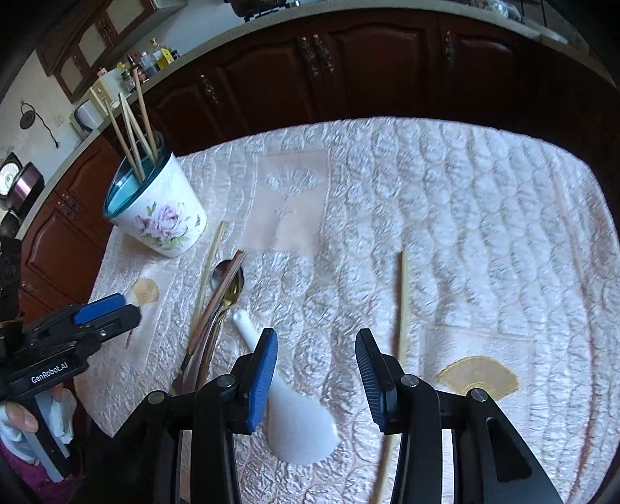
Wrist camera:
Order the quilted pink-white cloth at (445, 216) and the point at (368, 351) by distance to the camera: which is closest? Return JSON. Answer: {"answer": "point at (368, 351)"}
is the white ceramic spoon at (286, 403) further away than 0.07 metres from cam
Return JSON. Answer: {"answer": true}
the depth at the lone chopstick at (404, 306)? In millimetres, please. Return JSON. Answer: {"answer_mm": 181}
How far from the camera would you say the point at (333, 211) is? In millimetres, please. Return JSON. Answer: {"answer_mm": 247}
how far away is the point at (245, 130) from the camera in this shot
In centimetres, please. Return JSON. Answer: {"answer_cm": 82.5}
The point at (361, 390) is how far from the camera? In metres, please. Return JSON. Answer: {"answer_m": 0.158}
